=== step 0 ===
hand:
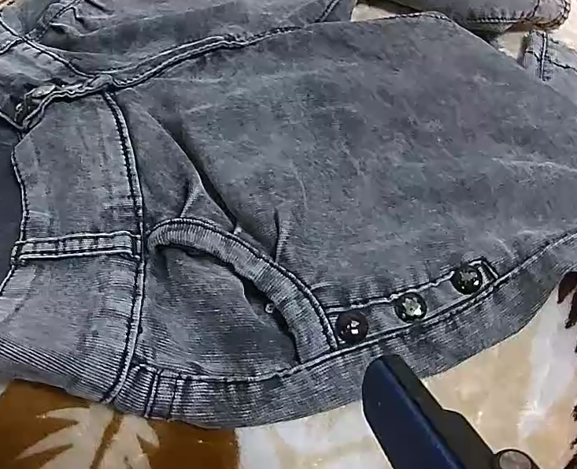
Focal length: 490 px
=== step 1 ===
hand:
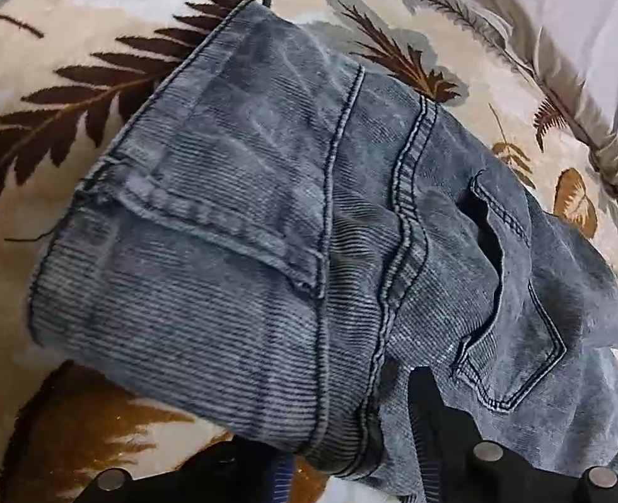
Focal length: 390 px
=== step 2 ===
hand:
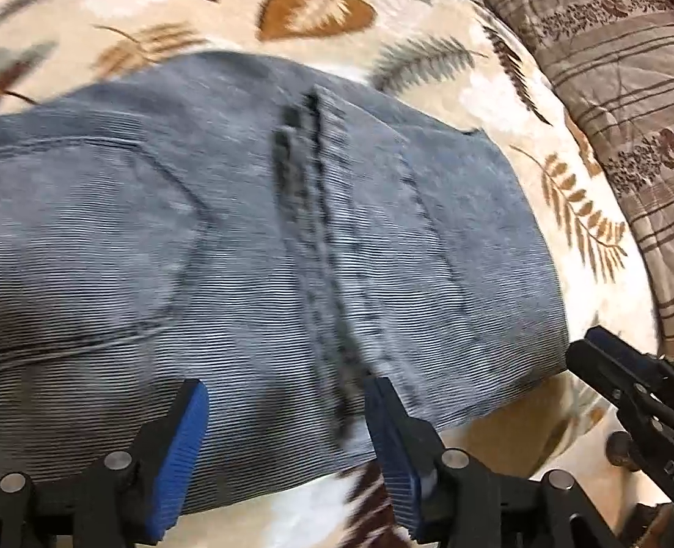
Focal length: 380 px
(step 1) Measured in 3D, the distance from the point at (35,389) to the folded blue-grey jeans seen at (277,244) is 9.7 centimetres.
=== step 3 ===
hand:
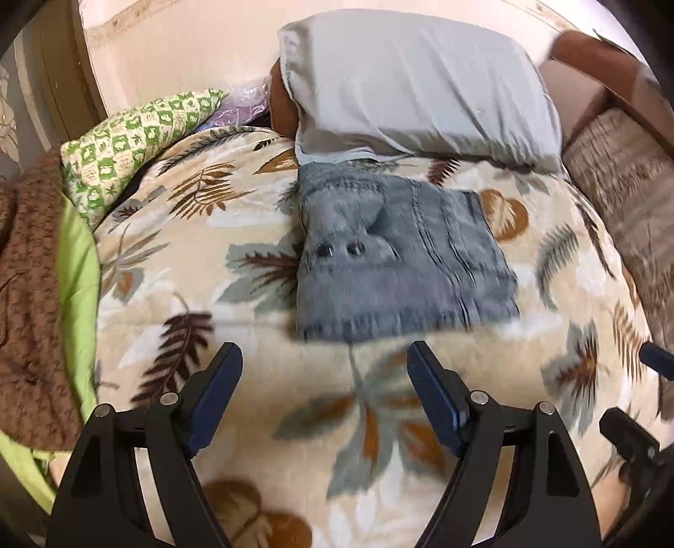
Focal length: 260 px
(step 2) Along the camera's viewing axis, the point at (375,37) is 31.9 centimetres out.
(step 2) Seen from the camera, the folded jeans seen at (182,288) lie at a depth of 14.4 centimetres.
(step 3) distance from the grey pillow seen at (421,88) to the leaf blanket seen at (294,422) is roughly 51.0 centimetres
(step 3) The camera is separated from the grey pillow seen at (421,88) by 34.4 centimetres.
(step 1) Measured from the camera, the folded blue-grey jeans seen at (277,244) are 11.4 centimetres away.
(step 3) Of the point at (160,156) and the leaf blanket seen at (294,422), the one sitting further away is the point at (160,156).
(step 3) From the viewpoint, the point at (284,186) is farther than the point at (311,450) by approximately 20.4 centimetres.
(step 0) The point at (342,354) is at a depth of 19.1 centimetres.
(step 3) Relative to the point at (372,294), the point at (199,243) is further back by 12.5 centimetres.
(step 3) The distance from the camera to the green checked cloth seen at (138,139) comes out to 34.8 centimetres.
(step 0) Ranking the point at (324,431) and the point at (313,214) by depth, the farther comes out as the point at (313,214).
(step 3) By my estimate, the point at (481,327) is 22.5 centimetres from the camera.
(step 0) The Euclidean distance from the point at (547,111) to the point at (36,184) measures 30.7 centimetres.
